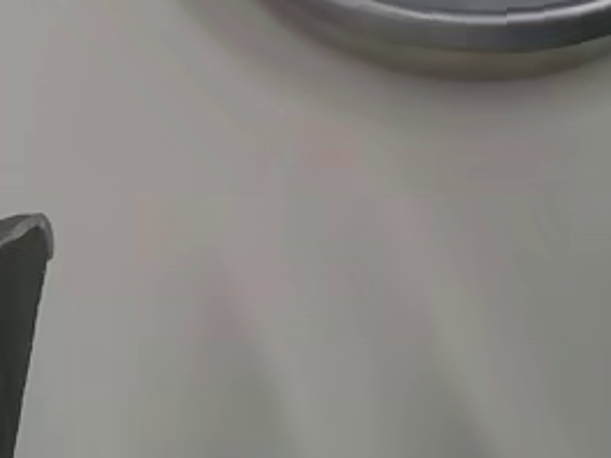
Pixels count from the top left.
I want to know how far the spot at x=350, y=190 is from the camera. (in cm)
16.5
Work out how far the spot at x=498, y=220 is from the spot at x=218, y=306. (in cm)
5.1
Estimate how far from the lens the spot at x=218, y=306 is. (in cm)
15.8
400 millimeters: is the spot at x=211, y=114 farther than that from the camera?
No.
